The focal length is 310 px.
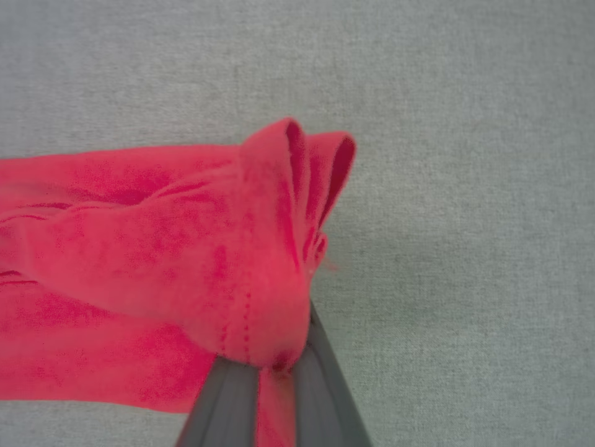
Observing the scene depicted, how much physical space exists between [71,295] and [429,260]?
0.181 meters

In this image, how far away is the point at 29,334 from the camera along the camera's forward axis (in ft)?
0.497

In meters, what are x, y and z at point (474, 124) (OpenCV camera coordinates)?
(0.095, -0.053, 0.171)

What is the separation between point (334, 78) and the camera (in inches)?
6.80

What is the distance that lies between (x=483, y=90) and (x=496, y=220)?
2.82 inches

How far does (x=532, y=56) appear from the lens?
7.03 inches

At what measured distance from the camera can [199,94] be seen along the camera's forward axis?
6.66 inches

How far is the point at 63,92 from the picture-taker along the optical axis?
0.549ft

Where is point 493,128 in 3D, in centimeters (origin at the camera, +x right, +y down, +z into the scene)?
(10.5, -5.1, 17.1)

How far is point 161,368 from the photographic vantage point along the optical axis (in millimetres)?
153

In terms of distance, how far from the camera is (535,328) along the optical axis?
160 millimetres

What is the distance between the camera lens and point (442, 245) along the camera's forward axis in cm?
16.3

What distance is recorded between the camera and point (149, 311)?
0.132 metres

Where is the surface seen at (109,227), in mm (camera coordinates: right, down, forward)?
(-92, 2, 142)

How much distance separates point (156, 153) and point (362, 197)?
11.1 cm

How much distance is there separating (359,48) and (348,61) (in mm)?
10

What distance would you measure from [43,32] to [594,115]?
32.4cm

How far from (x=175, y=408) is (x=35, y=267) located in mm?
103
